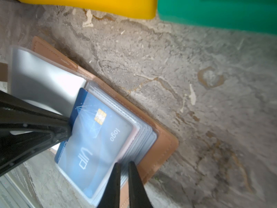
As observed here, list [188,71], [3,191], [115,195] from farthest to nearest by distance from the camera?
[3,191] > [188,71] > [115,195]

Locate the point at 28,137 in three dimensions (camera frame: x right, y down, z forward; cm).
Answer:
(-8.6, 2.4, 8.2)

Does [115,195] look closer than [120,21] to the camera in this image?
Yes

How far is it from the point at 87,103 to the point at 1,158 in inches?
2.62

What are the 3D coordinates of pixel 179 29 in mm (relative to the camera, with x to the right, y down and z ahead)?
(26, -45, 78)

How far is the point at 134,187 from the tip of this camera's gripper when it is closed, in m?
0.029

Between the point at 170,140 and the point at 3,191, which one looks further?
the point at 3,191

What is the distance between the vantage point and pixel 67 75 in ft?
0.301

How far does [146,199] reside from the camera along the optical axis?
0.203 feet

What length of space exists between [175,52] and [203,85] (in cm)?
2.7

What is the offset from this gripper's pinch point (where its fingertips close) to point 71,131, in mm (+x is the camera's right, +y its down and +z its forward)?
(-50, -26, 4)

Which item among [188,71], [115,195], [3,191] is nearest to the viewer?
[115,195]

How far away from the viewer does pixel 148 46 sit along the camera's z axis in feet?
0.281

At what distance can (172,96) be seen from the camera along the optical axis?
0.086 m

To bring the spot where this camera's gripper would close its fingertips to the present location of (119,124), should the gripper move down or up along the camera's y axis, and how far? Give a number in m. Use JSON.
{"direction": "up", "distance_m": 0.035}

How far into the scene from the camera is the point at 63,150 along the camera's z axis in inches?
4.09

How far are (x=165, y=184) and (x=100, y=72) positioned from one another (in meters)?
0.104

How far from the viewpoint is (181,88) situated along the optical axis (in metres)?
0.083

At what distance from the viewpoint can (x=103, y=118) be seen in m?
0.091

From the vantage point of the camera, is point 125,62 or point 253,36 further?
point 125,62

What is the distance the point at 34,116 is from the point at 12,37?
5.85 inches

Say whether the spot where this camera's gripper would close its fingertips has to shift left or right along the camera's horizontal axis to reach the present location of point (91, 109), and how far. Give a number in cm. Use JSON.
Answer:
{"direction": "left", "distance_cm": 2.9}

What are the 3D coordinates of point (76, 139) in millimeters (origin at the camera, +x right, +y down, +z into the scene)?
(-55, 29, 98)

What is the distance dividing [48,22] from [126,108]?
0.124 metres

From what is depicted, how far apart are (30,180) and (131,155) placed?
207 mm

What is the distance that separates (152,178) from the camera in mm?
100

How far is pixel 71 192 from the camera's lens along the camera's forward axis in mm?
140
